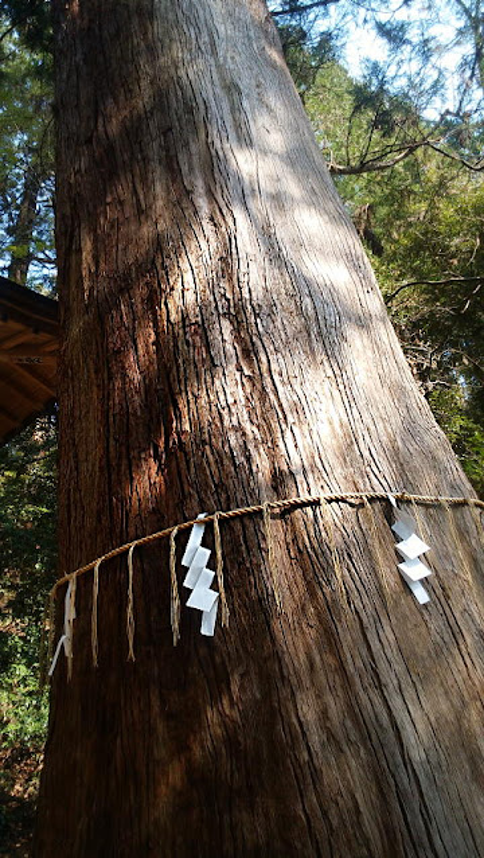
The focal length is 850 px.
straight-line distance the hanging rope tassel at pixel (174, 588) to the white paper streamer at pixel (200, 580): 0.3 ft
camera-to-hanging rope tassel at pixel (174, 588) distance: 7.8 ft
the white paper streamer at pixel (200, 580) z-depth: 7.7 ft
3D distance between point (118, 396) and point (408, 435): 3.1 ft
3D dist point (100, 338) to point (295, 207): 2.9 ft
range to point (408, 435): 8.8 ft
point (100, 338) distance from viewpoint: 9.8 ft
lens-to-point (118, 396) distance: 9.3 ft
